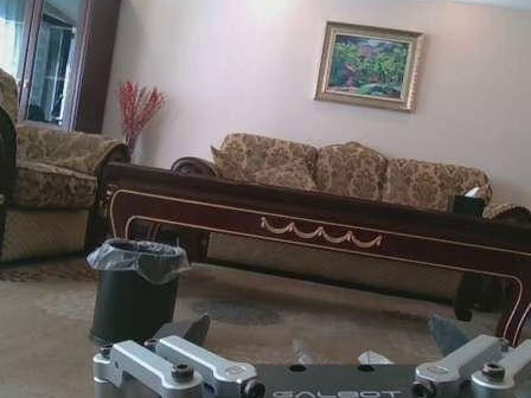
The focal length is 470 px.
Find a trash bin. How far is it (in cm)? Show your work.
Pixel: (135, 297)
Opposite edges: (98, 292), (177, 290)
Size in the image = √((177 − 98)² + (292 − 290)²) = 79 px
Actual size ≈ 20.5 cm
Distance = focal length × actual size ÷ size in the image = 470 × 20.5 ÷ 79 = 122.0 cm
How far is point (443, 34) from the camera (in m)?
3.743
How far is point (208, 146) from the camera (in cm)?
391.9
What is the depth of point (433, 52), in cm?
375.1
